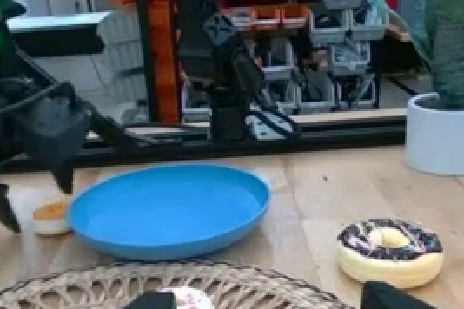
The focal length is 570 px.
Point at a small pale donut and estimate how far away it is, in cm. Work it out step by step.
Location: (390, 250)
Endpoints: (339, 253), (442, 253)
Size in pixels = 442 - 339 = 103 px
Actual size ~ 7.5 cm
Depth = focal length * actual size / size in pixels = 570 * 7.5 / 103 = 41.5 cm
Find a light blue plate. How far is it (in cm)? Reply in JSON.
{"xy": [169, 212], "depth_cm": 58.6}
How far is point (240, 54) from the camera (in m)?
0.685
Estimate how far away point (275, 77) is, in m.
2.228
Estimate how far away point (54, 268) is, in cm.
49.8
